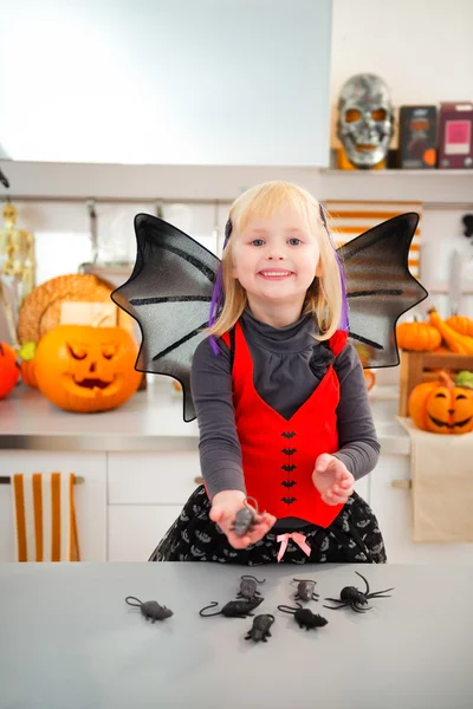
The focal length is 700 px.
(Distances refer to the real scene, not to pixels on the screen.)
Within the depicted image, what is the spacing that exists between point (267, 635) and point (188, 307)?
492 mm

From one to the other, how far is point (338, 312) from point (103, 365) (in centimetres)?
92

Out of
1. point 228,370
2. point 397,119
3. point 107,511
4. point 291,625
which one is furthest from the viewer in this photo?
point 397,119

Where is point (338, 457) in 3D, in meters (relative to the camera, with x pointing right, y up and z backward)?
(0.12, -0.12, -0.82)

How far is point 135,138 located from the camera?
1816 millimetres

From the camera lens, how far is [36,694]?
56cm

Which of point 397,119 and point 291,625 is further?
point 397,119

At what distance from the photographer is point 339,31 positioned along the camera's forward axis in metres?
1.98

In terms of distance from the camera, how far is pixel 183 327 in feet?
3.30

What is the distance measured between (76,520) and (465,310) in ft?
4.20

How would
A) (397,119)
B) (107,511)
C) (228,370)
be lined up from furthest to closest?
(397,119) → (107,511) → (228,370)

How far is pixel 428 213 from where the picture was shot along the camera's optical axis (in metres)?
2.08

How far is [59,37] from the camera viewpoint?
1739mm

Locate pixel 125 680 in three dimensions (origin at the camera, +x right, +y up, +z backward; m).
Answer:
(-0.09, -0.27, -0.58)

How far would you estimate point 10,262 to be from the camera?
6.62 ft

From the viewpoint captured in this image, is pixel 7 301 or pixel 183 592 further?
pixel 7 301

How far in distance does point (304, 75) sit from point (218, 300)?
3.64ft

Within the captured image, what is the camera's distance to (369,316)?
105cm

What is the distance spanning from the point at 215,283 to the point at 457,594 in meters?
0.48

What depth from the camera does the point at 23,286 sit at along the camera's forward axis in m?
2.05

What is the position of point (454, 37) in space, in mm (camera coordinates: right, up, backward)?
(620, 903, -1977)

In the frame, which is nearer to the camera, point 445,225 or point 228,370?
point 228,370

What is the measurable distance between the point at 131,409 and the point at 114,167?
70 centimetres
